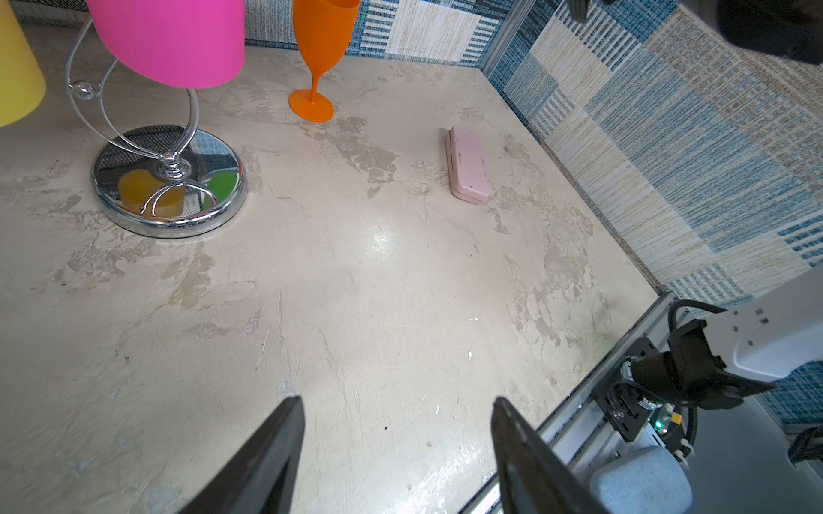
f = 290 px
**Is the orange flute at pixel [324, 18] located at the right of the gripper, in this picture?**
no

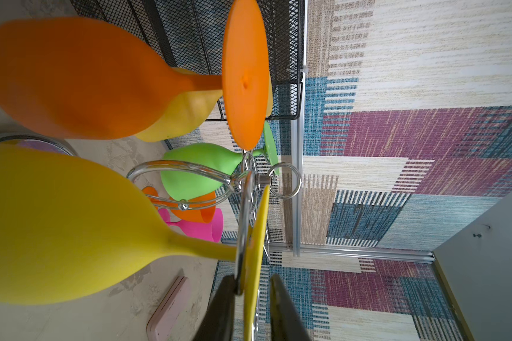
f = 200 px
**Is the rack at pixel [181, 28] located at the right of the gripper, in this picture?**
no

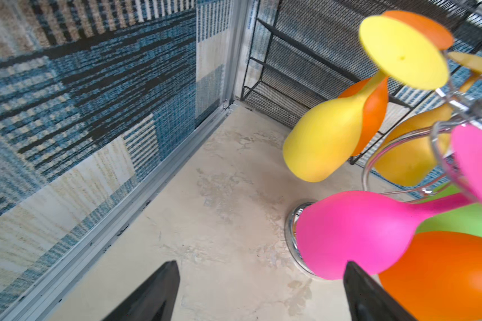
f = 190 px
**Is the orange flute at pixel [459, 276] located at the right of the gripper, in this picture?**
yes

